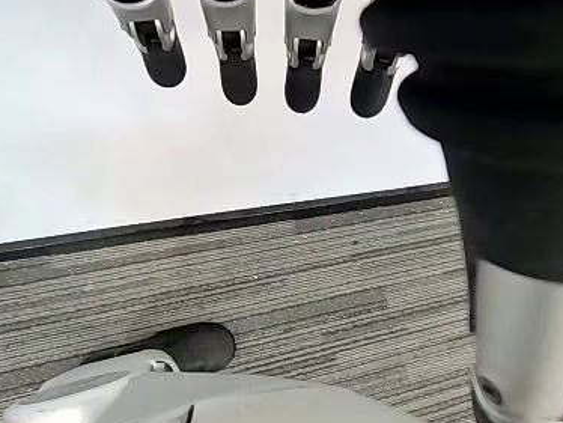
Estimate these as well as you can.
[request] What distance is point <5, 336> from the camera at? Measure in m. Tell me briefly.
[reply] I'd say 0.533 metres.
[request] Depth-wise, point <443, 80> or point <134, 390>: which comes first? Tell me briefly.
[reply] Looks like point <443, 80>.
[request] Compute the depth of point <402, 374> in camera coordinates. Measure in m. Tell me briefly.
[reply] 0.627 metres or so.
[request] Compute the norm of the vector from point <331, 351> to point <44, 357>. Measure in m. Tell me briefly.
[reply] Approximately 0.346 metres.
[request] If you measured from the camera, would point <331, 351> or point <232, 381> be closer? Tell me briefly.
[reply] point <232, 381>
